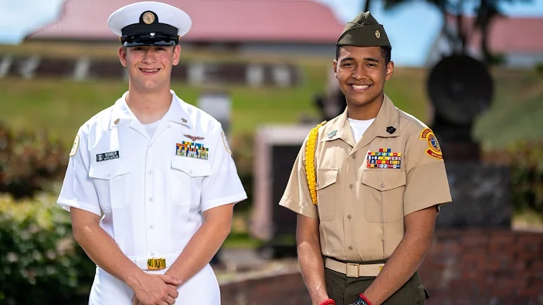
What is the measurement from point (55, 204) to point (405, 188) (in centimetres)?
513

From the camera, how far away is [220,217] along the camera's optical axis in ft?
9.85

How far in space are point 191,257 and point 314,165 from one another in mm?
642

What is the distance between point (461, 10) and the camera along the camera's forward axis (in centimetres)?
965

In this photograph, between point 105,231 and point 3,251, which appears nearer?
point 105,231

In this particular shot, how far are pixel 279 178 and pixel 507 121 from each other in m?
14.7

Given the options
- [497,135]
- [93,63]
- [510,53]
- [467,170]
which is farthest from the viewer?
[510,53]

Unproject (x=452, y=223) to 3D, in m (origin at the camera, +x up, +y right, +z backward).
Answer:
(-0.72, 1.86, -7.33)

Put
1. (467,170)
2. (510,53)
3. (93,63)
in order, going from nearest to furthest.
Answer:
(467,170) < (93,63) < (510,53)

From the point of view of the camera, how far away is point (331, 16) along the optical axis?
36125mm

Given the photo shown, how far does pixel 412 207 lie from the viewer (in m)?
2.82

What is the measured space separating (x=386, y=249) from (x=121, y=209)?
1.10 metres

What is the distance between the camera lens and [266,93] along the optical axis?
27.3 m

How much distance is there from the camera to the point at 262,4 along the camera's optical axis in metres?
35.5

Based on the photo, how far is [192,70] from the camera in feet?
94.7

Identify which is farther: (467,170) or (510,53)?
(510,53)

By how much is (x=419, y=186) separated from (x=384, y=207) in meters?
0.16

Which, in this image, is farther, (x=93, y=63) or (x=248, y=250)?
(x=93, y=63)

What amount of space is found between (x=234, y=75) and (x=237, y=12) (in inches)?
277

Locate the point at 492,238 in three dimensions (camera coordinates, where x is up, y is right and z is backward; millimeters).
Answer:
(-858, 2198, -7102)

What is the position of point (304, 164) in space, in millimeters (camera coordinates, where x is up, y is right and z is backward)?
(-53, 141, -3066)

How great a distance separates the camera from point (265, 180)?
40.2 ft

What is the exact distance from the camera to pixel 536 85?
26406mm
